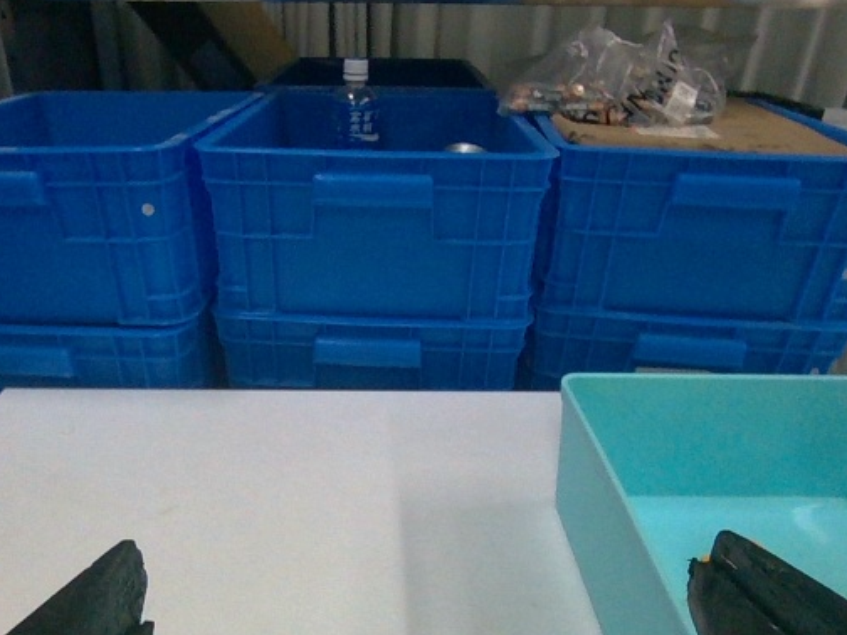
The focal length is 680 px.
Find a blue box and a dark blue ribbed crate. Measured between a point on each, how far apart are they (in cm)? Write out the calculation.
Blue box: pixel (56, 207), depth: about 56.8 cm
Dark blue ribbed crate: pixel (273, 350), depth: about 67.8 cm
Gap across the image: about 20.1 cm
Depth gap = 67.8 - 56.8 = 11.0 cm
Distance = sqrt(gap across the image^2 + depth gap^2) = sqrt(20.1^2 + 11.0^2) = 22.9 cm
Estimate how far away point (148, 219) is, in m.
0.576
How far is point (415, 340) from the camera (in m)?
0.659
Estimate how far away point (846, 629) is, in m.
0.077
